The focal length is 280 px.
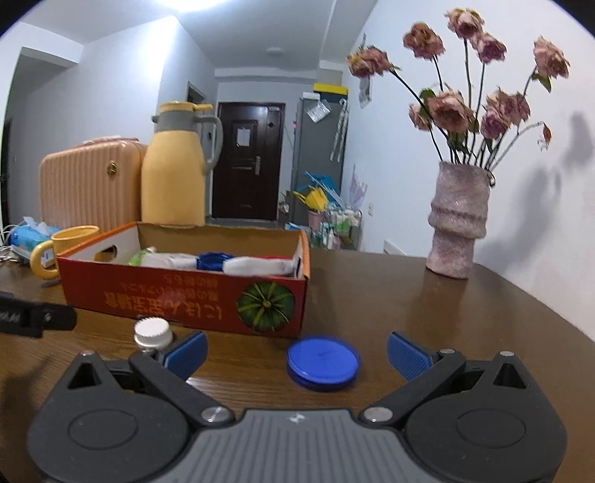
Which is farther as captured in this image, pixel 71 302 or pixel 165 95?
pixel 165 95

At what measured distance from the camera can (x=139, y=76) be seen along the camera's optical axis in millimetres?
2009

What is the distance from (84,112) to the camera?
2055mm

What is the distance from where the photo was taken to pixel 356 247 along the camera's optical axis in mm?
2128

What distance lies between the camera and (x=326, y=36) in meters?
2.285

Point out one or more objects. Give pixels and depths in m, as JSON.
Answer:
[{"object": "blue lid", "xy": [322, 362], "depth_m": 0.234}]

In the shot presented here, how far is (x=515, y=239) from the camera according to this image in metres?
0.535

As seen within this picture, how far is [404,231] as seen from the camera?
1.297 m

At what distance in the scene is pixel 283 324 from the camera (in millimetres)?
280

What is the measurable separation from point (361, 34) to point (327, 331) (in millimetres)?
3053

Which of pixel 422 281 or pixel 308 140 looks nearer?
pixel 422 281

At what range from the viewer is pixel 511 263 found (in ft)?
1.800

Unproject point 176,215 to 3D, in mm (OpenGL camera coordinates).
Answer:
(-237, 102, -493)

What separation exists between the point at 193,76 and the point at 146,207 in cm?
356.9

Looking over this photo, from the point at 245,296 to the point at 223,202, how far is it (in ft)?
15.023

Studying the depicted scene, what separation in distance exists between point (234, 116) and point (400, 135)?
3717 mm

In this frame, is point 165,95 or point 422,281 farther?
point 165,95

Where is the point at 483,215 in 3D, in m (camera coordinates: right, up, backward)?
(0.375, 0.107, -0.464)
